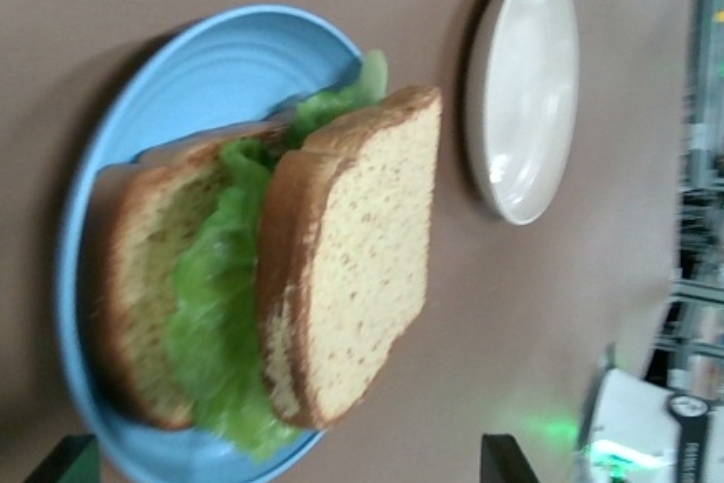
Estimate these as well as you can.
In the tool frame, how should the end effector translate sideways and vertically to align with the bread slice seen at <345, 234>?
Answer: The gripper should go 0.014 meters right and 0.047 meters up.
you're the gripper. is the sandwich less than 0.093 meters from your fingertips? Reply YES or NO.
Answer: YES
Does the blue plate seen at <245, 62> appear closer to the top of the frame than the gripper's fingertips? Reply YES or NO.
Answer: YES.
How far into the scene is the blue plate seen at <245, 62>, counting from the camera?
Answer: Maybe 0.272 meters.
